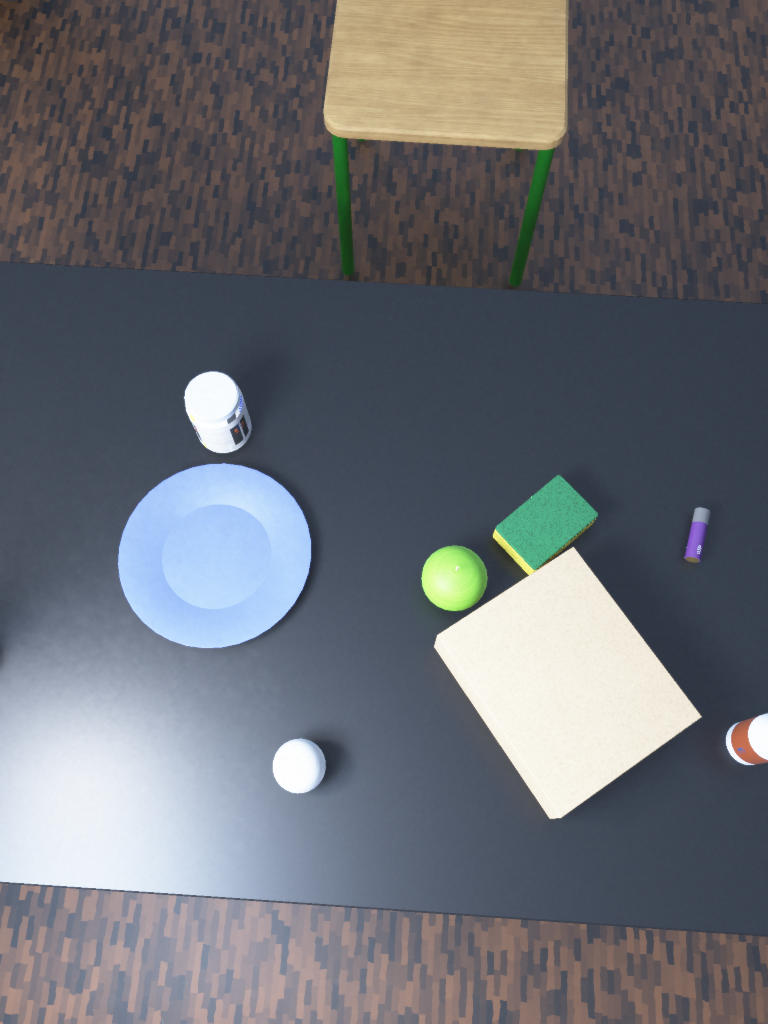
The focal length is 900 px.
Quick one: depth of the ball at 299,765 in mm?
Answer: About 942 mm.
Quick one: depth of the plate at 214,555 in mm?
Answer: About 1074 mm.
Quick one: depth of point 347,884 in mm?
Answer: About 956 mm.
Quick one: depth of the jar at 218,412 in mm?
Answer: About 1034 mm.
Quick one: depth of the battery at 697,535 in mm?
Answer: About 1069 mm.
